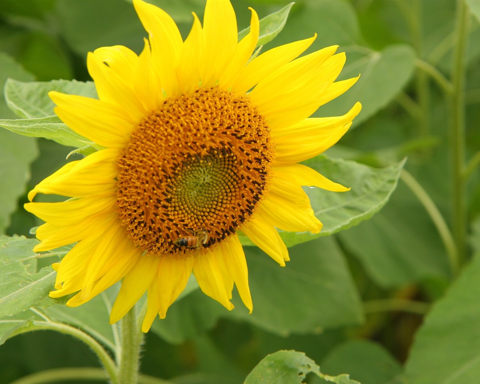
How far off is the honeybee from whoever took this picture?
301 millimetres
At what distance from the camera does the yellow petal at [297, 87] appear?
304 millimetres
Which is at a greater distance from the camera, point [336, 279] or the green leaf at [348, 201]?
point [336, 279]
Estimate depth: point [369, 79].
463 millimetres
which one closer to camera, point [151, 92] or point [13, 193]?
point [151, 92]
Can you estimate how far the green leaf at [348, 201] is from the honeybee at [193, 240]?
86 millimetres
How far does the flower disc lie from the point of view of this shot?
304 millimetres
Kindly provide the distance between the flower disc at [193, 170] and the yellow petal at [297, 87].
49 millimetres
